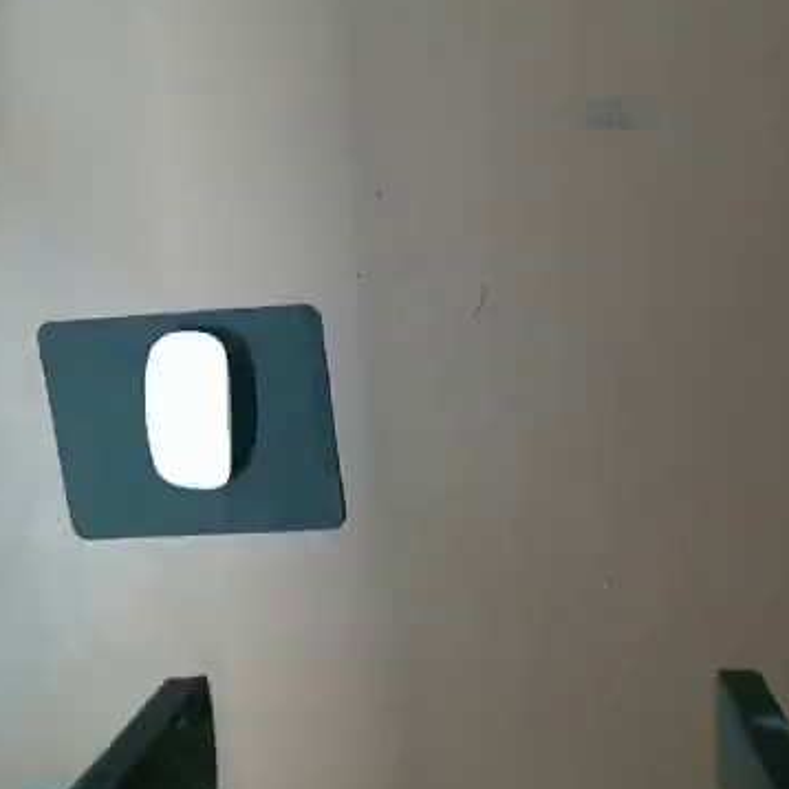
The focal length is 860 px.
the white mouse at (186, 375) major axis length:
0.11 m
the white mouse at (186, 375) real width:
0.06 m
